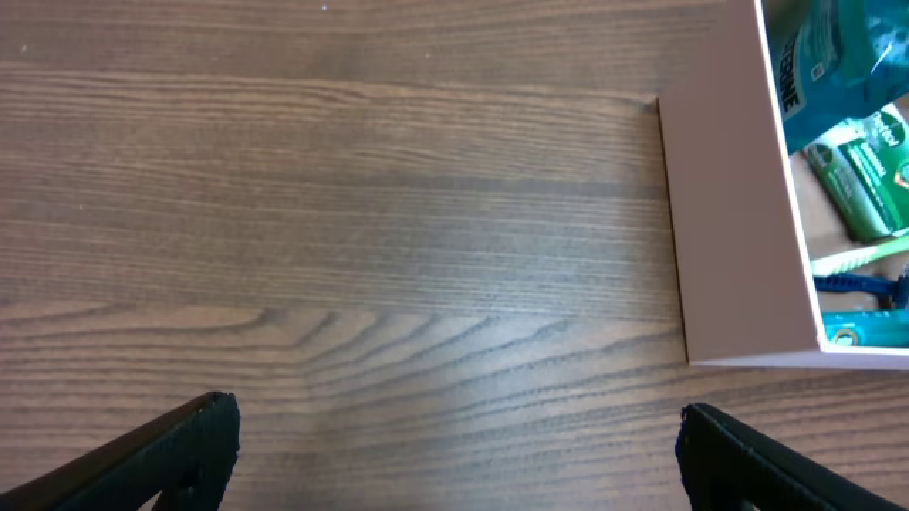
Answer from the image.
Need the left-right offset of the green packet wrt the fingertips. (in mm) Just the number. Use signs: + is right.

250

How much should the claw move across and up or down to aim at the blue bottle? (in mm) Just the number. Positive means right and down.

[161, -62]

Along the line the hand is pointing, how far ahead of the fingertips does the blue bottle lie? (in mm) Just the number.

137

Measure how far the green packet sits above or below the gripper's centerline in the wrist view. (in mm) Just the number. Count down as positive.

-3

